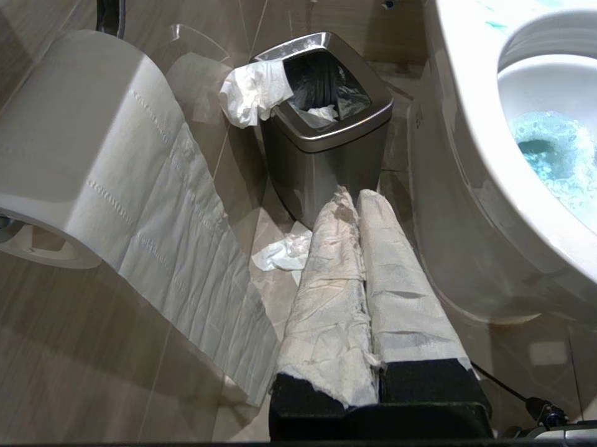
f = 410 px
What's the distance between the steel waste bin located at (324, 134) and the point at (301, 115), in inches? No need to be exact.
Just about 3 in.
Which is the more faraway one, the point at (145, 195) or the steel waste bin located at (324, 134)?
The steel waste bin located at (324, 134), it's more distant.
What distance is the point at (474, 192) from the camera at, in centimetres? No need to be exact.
Roughly 44 cm from the viewpoint.
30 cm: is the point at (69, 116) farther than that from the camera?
nope
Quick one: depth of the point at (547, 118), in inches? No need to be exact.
Estimated at 25 in.
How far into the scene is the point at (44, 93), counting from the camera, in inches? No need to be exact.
It's 8 in away.
